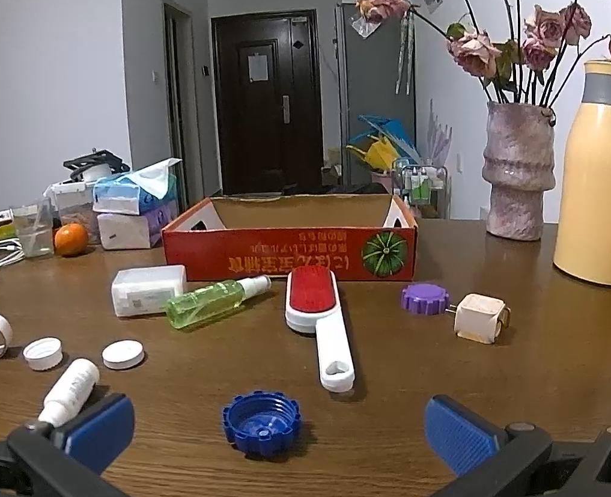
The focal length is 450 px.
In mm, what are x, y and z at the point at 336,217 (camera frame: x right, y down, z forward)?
(52, -54, 766)

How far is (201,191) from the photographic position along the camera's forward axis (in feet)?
14.529

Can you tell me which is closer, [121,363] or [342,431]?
[342,431]

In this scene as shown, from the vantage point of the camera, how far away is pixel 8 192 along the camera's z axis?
2938mm

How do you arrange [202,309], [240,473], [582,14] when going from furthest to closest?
[582,14] → [202,309] → [240,473]

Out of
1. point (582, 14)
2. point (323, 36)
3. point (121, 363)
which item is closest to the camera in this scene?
point (121, 363)

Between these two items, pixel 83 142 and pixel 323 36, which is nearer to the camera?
pixel 83 142

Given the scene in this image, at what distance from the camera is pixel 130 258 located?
696mm

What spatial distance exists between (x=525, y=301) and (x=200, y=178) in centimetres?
418.8

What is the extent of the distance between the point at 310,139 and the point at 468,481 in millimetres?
5012

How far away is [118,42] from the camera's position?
263.0cm

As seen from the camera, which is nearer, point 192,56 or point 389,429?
point 389,429

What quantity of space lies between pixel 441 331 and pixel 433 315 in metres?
0.036

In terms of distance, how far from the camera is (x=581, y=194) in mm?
530

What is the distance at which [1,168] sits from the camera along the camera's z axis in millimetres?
2883

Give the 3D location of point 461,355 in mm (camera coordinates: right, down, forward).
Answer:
(144, 95, 385)

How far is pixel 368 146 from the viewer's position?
3003 mm

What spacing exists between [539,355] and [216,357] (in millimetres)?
307

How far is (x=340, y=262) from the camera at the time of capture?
0.556m

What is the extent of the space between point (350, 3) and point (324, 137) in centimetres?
207.6

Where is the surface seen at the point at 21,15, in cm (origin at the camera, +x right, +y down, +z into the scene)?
(-208.2, -183.0, 254.3)

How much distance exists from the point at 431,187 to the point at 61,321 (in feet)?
6.445

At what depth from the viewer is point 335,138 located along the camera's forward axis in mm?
4897
